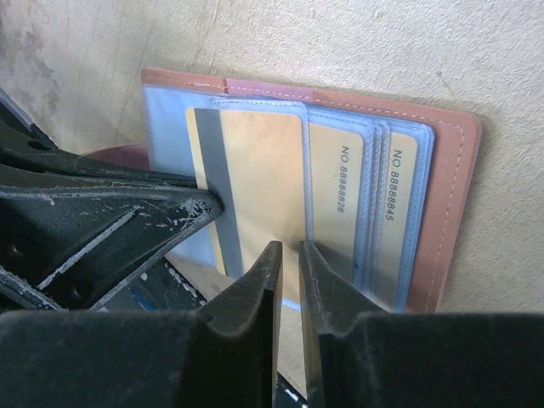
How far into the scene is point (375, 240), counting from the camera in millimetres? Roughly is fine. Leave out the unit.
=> 128
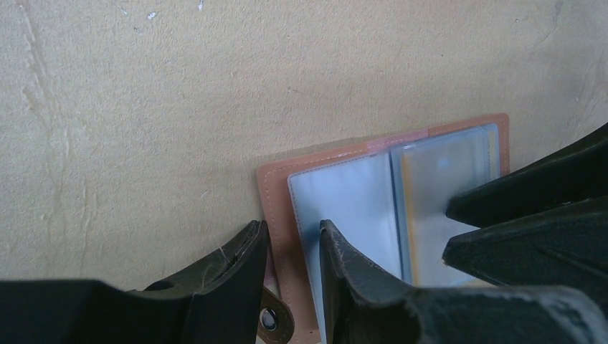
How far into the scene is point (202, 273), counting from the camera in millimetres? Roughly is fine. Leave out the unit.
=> 81
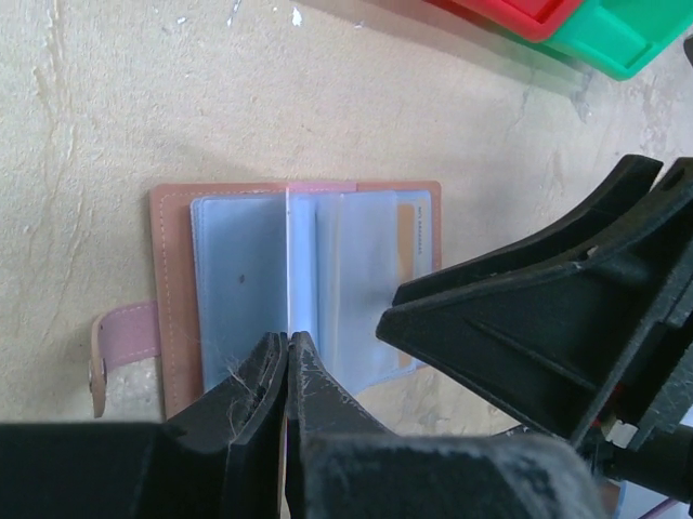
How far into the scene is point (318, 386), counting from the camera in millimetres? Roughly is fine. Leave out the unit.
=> 95
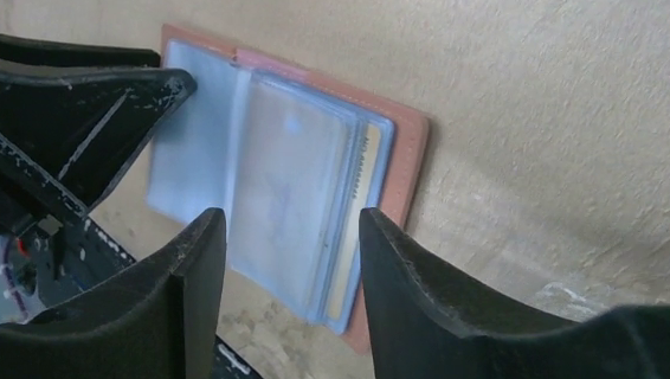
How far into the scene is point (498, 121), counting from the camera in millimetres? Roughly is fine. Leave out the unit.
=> 163
